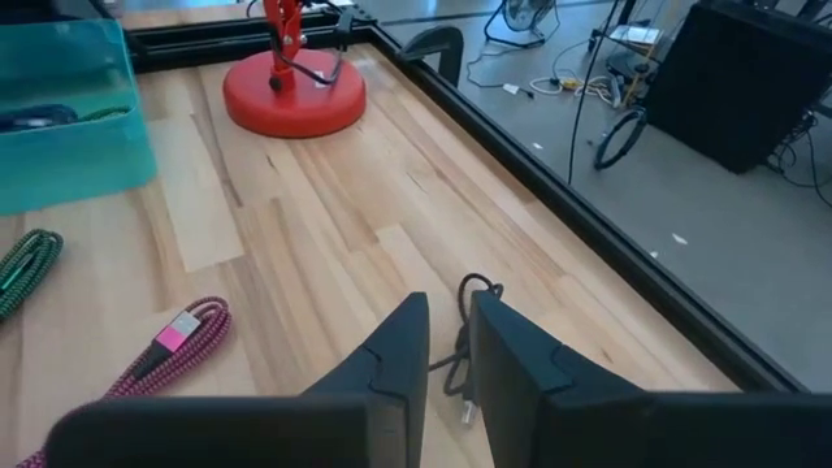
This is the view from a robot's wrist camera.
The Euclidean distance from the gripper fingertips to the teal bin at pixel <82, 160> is 33.5 cm.
